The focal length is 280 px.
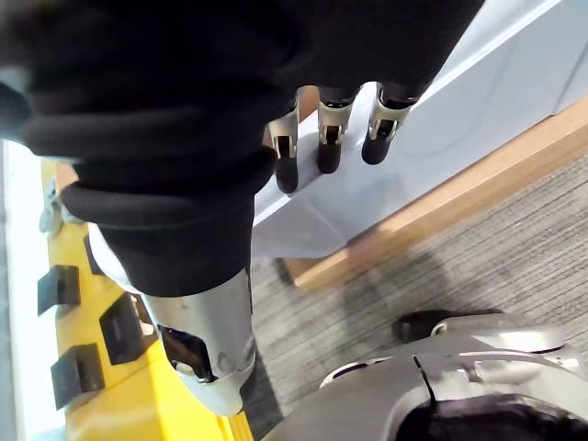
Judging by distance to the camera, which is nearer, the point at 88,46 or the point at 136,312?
the point at 88,46

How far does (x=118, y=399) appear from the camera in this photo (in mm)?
565

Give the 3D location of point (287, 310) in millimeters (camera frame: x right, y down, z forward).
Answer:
(0, 194, 680)

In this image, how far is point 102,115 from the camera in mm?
51

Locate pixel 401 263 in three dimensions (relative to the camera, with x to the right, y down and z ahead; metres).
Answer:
(0.240, 0.067, 0.588)

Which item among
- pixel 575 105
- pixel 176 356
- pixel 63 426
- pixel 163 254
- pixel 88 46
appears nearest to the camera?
pixel 88 46

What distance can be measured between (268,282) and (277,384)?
0.237 m

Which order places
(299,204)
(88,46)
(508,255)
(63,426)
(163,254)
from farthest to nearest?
(63,426)
(508,255)
(299,204)
(163,254)
(88,46)

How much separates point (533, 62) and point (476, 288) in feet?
1.396

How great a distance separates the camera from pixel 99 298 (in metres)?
0.649

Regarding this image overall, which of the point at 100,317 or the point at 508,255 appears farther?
the point at 100,317

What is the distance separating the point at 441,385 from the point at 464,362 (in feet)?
0.060

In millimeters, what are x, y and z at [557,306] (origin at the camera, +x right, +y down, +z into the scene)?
(458, 127, 468)

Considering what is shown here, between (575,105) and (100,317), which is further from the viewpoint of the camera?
(100,317)

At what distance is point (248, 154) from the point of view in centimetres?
6.3

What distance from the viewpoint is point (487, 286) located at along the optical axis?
0.516m

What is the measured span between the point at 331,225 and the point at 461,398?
0.226 metres

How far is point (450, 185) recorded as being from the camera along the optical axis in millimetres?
406

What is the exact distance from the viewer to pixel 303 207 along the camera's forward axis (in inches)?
9.76

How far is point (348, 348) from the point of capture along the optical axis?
1.973 ft

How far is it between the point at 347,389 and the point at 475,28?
22.2 centimetres

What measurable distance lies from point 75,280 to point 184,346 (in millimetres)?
801

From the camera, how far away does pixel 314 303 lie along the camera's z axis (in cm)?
65.4
